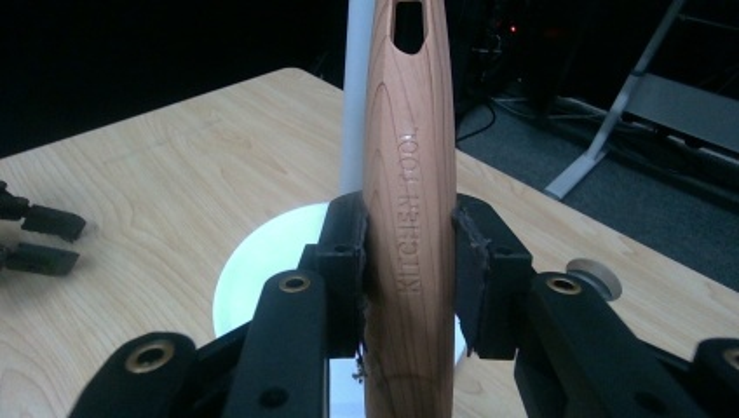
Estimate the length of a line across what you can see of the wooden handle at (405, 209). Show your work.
True size ≈ 2.0 cm
Endpoints: (368, 209), (452, 209)
Size in pixels = 452 - 368 = 84 px
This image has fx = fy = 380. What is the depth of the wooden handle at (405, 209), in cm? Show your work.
Depth = focal length · true size / size in pixels = 380 · 2.0 / 84 = 9.0 cm
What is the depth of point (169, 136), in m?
0.480
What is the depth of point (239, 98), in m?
0.562
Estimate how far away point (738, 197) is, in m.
1.392
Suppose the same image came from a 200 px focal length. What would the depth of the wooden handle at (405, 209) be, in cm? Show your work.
Depth = focal length · true size / size in pixels = 200 · 2.0 / 84 = 4.8 cm
